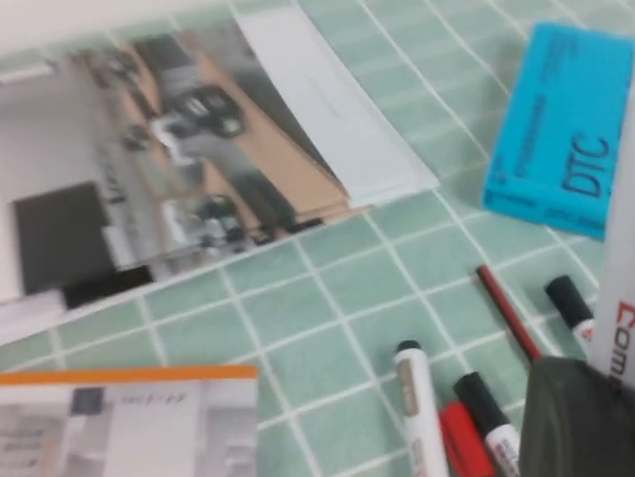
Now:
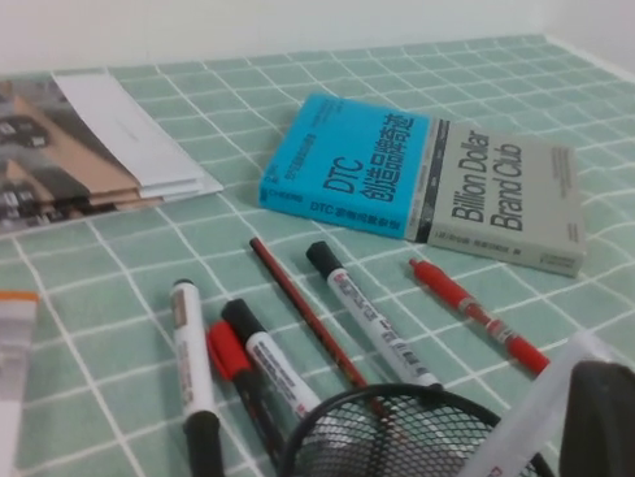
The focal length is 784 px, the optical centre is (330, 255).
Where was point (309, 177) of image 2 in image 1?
[543, 171]
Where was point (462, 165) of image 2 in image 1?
out of view
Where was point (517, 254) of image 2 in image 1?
out of view
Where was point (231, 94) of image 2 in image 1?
[436, 19]
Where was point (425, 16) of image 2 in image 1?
out of view
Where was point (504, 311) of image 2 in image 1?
out of view
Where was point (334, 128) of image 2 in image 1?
[570, 84]
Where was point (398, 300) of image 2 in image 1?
out of view
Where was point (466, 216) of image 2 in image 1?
out of view
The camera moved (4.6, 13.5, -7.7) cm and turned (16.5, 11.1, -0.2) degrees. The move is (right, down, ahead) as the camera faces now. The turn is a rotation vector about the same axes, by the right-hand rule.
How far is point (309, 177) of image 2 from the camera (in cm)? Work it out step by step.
Match in image 1: (543, 171)
Lens distortion: small
With the camera's turn undone = (543, 171) rotated by (-16.5, -11.1, 0.2) degrees = (387, 399)
Parallax in y = 399 − 177 = 222 px
Pixels from centre = 399 − 255 = 144 px
Depth = (focal length × move down − pixels from centre × move ahead) ÷ parallax = (784 × 13.5 − 144 × (-7.7)) ÷ 222 = (10584 − (-1108.8)) ÷ 222 = 11692.8 ÷ 222 = 52.7 cm
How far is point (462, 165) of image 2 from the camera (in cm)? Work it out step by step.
Match in image 1: out of view, so can't triangulate
Depth by eye ≈ 56.5 cm
